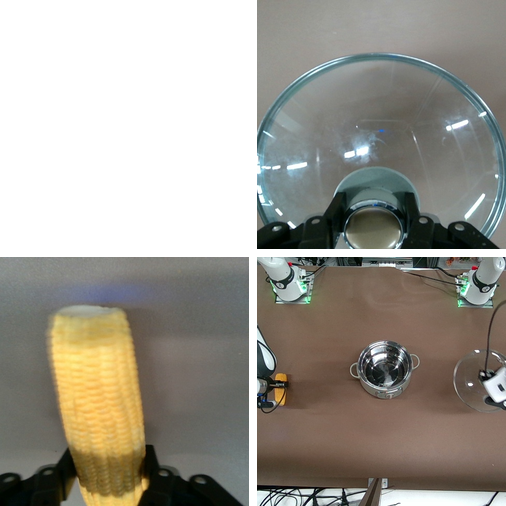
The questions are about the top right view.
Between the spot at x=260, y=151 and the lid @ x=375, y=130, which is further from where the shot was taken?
The lid @ x=375, y=130.

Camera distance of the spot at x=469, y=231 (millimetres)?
100 millimetres.

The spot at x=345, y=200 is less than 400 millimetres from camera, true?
Yes.

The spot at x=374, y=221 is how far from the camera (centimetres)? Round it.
13 centimetres.

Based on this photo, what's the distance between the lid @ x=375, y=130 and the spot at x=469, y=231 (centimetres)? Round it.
20 centimetres.

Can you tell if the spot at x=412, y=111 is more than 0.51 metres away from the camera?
No.

